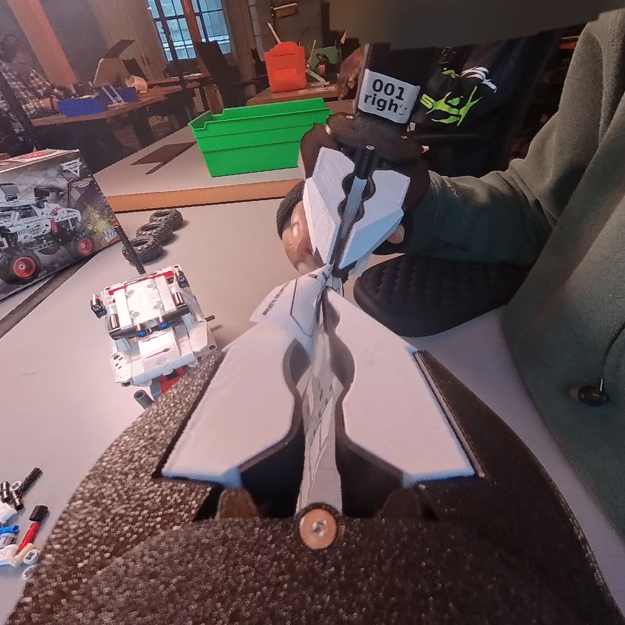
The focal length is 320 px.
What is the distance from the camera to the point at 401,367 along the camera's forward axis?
0.294 feet

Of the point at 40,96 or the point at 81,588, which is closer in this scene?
the point at 81,588

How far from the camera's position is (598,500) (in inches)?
7.20

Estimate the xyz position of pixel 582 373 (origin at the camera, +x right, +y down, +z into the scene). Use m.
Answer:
(0.179, 0.041, 0.202)

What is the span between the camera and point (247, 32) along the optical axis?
5.135m

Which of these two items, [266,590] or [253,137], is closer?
[266,590]

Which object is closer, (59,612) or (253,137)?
(59,612)

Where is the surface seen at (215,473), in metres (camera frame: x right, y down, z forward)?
(-0.019, 0.032, 0.064)

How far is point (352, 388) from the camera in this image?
8.4 centimetres

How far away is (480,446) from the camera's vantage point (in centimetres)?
6.7

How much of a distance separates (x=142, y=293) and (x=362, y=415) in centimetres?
25.2

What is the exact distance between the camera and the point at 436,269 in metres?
0.365

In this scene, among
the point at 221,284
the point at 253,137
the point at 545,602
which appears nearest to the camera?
the point at 545,602

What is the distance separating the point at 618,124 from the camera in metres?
0.217

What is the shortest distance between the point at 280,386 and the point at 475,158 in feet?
3.606

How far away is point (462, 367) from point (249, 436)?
254 millimetres

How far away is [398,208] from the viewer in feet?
0.633

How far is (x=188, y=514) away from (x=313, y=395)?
0.338ft

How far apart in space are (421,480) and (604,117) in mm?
341

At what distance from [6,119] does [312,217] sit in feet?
15.817

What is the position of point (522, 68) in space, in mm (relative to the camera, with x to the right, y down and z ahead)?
(518, -595, 793)

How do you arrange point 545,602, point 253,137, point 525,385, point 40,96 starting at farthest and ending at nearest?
point 40,96, point 253,137, point 525,385, point 545,602

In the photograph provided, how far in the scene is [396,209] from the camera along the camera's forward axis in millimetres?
192
